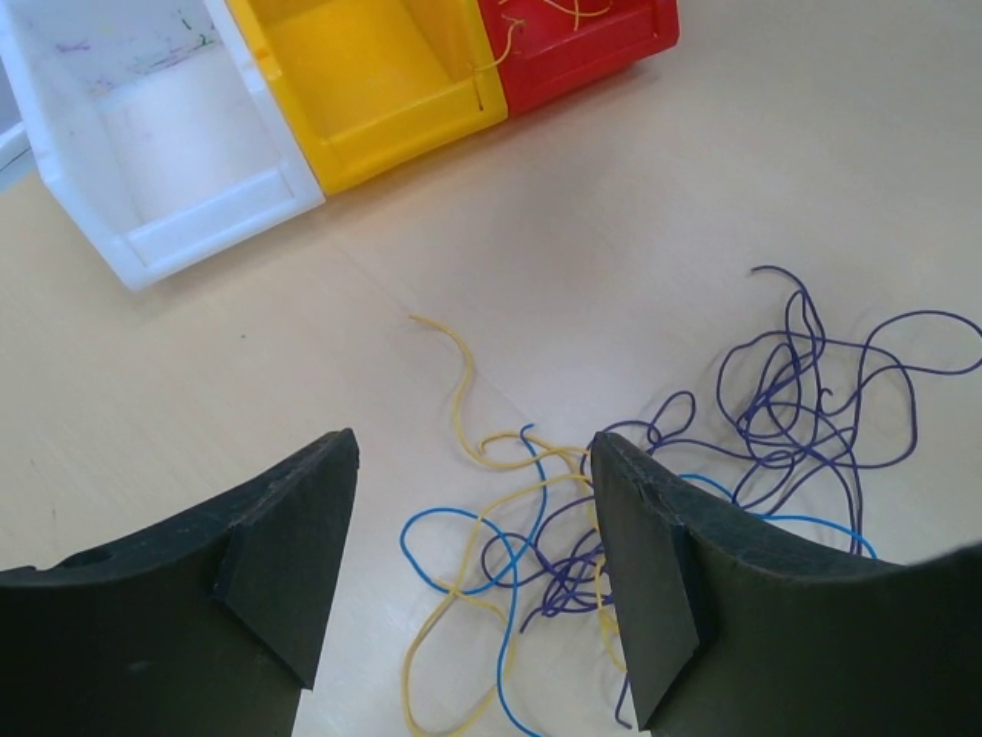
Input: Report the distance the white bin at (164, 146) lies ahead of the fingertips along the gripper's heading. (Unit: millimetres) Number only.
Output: 282
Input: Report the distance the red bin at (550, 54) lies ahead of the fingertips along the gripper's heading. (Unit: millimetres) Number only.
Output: 285
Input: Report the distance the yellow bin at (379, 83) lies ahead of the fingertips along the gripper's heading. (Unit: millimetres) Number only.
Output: 321
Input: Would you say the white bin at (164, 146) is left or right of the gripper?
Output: left
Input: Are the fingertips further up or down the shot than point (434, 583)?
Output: Up
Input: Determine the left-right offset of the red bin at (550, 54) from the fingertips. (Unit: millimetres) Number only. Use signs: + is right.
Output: 39
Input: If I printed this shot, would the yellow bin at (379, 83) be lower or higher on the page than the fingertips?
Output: Higher
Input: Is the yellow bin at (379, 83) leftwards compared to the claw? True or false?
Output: True
